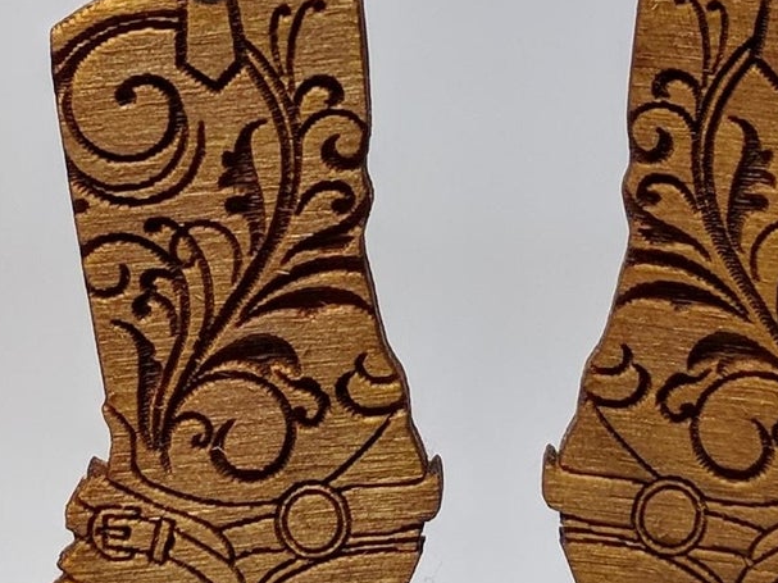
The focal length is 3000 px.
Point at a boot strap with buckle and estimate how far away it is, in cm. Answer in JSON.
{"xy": [209, 552], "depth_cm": 19.8}
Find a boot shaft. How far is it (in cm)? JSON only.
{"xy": [764, 235], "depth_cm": 19.7}
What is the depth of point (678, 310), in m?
0.197
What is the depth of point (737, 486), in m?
0.197
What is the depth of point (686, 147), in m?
0.196
